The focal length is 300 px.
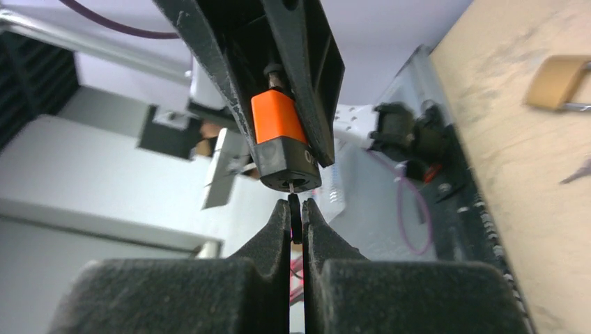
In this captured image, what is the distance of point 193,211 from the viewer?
2754 mm

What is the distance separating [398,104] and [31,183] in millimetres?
3122

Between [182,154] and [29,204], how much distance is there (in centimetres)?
209.2

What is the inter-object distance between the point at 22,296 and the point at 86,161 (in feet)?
3.785

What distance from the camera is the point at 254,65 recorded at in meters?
0.176

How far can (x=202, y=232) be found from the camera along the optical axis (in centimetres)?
269.4

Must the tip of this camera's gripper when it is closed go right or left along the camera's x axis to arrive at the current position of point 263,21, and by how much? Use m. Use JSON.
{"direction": "left", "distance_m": 0.020}

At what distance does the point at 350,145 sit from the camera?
955mm

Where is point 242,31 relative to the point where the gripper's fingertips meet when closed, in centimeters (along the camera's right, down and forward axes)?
(-3.1, -9.5, 2.1)

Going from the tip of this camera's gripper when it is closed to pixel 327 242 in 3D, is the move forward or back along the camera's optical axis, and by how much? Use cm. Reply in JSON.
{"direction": "back", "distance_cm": 6.0}

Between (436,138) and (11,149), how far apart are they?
11.162ft

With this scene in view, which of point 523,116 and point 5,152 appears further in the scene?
point 5,152

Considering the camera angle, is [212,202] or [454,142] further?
[212,202]

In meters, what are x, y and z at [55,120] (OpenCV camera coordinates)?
(-2.310, -0.483, 2.810)

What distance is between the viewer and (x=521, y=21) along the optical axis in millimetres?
462

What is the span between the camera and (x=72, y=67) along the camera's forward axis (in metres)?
3.293

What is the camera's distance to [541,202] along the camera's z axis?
367 mm

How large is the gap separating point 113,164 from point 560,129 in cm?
312.9

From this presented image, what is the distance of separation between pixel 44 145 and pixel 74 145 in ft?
0.741

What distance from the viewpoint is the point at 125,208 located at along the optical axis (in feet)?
8.504

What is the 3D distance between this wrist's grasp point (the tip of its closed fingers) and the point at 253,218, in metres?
2.813

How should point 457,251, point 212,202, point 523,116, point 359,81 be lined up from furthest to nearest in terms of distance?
point 212,202
point 359,81
point 457,251
point 523,116

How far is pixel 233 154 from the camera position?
1323 millimetres

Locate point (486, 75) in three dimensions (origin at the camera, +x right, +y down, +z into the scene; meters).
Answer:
(0.311, -0.162, 0.504)

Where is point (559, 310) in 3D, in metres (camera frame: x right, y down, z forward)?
(0.279, 0.150, 0.323)

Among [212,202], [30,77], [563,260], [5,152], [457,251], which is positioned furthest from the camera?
[30,77]

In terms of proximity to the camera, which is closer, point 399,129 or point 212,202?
point 399,129
